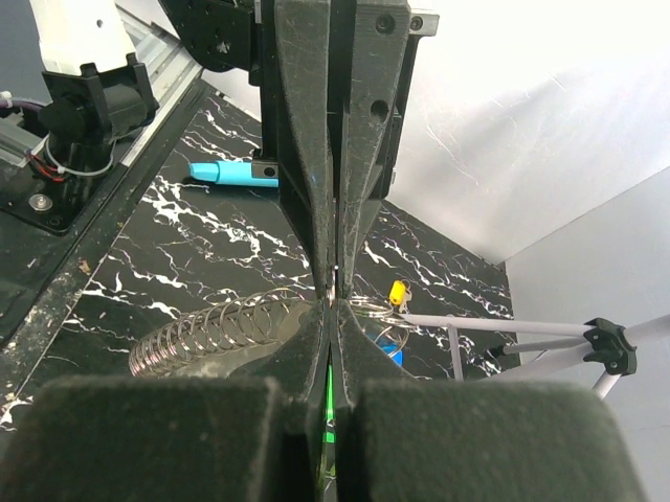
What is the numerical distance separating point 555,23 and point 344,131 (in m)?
0.57

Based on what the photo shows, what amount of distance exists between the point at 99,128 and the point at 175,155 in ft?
0.57

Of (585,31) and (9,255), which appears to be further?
(585,31)

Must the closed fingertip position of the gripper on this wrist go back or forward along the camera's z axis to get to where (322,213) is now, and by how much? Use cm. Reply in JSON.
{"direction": "forward", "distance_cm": 1.9}

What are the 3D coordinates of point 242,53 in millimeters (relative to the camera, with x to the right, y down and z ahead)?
(-59, -128, 259)

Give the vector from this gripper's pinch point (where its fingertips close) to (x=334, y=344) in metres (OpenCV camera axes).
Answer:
(0.001, 0.002, -0.049)

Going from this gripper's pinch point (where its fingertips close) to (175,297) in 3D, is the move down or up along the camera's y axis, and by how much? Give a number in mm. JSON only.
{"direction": "down", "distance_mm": 28}

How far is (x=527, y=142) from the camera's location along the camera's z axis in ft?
2.32

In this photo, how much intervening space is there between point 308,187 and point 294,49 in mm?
54

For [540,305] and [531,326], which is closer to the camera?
[531,326]

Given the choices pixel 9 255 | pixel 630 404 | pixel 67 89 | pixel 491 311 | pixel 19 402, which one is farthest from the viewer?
pixel 491 311

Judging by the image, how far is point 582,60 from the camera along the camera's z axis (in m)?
0.59

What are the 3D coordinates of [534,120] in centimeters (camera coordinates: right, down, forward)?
(33.0, -22.3, 67.7)

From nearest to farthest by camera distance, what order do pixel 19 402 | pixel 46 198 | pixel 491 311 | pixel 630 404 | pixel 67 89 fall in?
pixel 19 402 → pixel 67 89 → pixel 46 198 → pixel 630 404 → pixel 491 311

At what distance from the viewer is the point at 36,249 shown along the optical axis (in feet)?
1.34

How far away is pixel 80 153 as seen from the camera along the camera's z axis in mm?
430

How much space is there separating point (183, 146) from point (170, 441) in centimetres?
60.0

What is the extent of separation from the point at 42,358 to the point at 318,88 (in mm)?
361

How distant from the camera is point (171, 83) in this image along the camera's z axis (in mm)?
620

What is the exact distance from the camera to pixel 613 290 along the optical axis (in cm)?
69.8

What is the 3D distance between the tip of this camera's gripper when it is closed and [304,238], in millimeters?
54

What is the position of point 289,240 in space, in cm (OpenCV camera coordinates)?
(-6.7, -2.2, 59.9)

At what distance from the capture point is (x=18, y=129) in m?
0.45

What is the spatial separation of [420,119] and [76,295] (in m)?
0.57

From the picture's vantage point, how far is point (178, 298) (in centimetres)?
46.2

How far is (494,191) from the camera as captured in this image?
798 mm

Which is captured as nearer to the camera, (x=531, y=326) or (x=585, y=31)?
(x=531, y=326)
